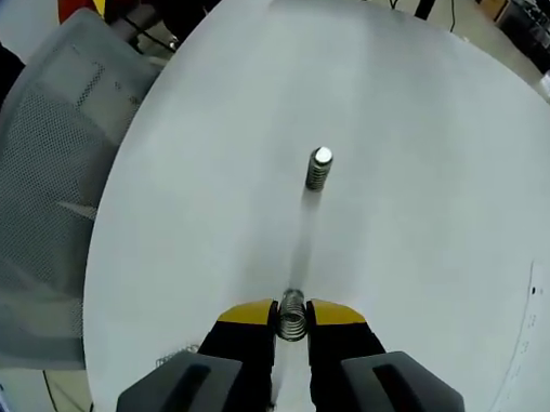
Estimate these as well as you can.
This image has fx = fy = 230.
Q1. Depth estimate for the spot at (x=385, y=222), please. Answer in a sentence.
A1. The spot at (x=385, y=222) lies at roughly 18.6 centimeters from the camera.

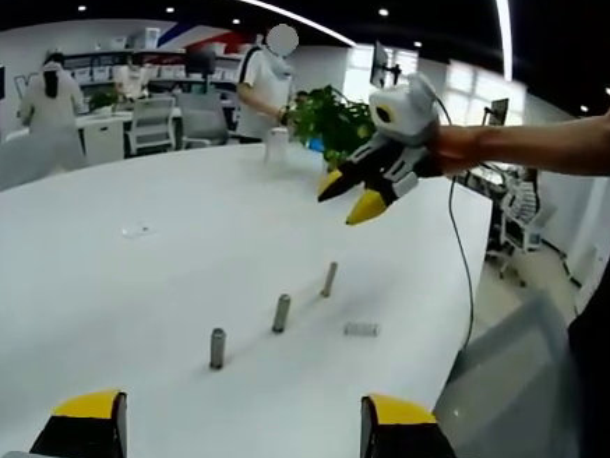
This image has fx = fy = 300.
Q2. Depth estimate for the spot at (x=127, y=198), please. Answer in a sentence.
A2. The spot at (x=127, y=198) lies at roughly 65.0 centimeters from the camera.

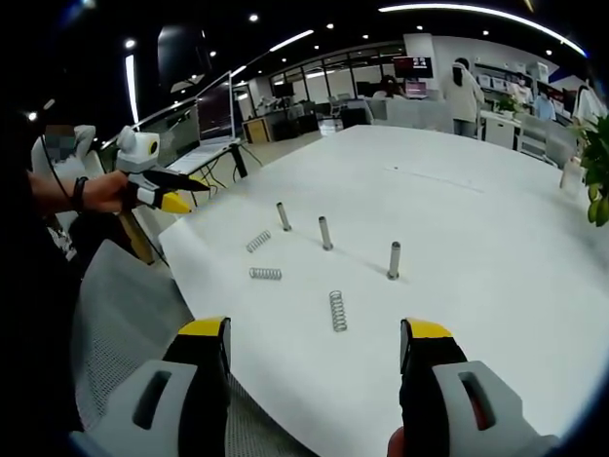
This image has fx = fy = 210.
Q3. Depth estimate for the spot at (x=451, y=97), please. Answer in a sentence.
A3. The spot at (x=451, y=97) lies at roughly 153.2 centimeters from the camera.

